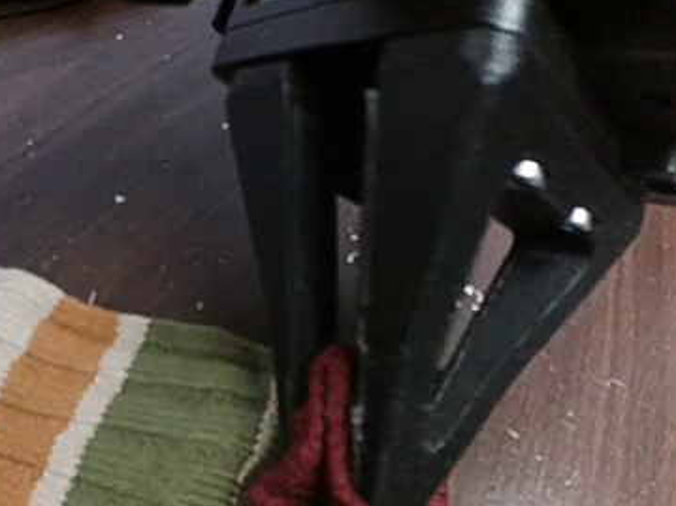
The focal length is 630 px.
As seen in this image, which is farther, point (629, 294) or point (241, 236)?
point (629, 294)

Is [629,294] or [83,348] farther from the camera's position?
[629,294]

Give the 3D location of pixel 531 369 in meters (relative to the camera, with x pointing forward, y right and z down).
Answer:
(0.167, 0.054, 0.032)

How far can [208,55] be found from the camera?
0.252 meters

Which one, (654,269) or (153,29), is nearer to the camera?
(654,269)

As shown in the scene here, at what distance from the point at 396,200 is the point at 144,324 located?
70 mm

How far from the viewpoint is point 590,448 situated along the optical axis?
15.1cm

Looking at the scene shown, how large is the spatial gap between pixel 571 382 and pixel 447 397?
0.242 ft

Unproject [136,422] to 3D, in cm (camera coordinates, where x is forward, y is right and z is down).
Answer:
(11.4, -3.9, 3.2)

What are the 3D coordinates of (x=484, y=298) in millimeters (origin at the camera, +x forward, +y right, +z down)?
(118, 28, 8)

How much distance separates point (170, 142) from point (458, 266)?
0.139 meters

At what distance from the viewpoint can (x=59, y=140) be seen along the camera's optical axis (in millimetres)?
188

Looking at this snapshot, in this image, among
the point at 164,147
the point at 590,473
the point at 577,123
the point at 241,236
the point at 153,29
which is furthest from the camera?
the point at 153,29

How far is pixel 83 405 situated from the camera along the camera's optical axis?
0.114 metres

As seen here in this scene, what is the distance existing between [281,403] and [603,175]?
0.070 m

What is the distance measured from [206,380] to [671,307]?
17.1 cm

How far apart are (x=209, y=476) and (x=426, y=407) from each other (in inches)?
1.65

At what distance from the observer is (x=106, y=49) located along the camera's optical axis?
0.238m

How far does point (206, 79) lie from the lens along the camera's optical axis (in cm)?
23.6

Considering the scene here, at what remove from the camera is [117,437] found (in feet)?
0.363

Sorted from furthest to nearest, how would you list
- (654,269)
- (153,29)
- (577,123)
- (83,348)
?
(153,29), (654,269), (83,348), (577,123)

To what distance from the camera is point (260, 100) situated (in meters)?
0.111

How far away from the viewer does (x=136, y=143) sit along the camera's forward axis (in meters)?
0.196
